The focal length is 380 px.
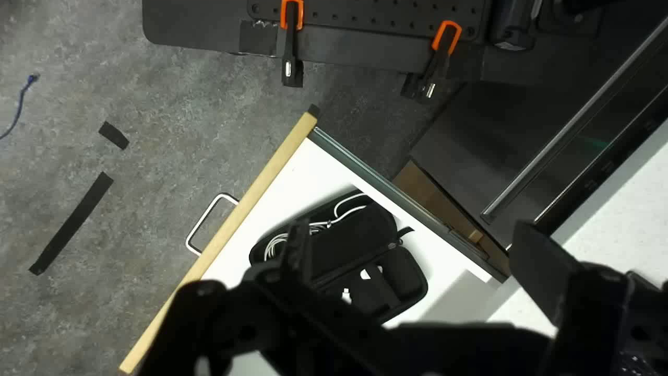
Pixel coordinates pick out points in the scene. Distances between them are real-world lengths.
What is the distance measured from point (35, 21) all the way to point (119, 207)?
0.644m

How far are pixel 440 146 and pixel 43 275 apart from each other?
5.000 ft

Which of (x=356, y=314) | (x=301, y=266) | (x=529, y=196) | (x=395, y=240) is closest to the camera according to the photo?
(x=356, y=314)

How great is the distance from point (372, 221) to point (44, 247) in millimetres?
1423

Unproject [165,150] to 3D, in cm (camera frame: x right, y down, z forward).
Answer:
(-59.2, -13.6, 133.0)

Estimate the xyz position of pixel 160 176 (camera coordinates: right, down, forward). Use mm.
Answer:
(-619, -48, 1354)

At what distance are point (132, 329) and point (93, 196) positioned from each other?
1.825ft

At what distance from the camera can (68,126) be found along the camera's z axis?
1306mm

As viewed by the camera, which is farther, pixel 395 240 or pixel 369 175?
pixel 395 240

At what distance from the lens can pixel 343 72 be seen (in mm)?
1260

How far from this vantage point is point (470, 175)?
87.7 cm

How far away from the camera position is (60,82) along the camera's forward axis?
4.159 feet

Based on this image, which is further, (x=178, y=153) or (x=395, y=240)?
(x=178, y=153)

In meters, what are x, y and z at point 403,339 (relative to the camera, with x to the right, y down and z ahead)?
(0.015, 0.033, 0.084)

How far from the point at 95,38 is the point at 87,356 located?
1229mm

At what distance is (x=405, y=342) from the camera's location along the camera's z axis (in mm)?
82

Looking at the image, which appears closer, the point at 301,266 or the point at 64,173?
the point at 301,266

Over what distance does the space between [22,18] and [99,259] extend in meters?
0.844

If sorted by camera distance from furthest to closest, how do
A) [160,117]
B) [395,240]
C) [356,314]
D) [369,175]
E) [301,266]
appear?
[160,117] → [395,240] → [369,175] → [301,266] → [356,314]

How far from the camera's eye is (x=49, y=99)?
50.47 inches

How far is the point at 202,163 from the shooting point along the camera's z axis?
134.3 cm

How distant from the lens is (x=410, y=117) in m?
1.297

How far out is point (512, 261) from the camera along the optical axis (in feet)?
0.527
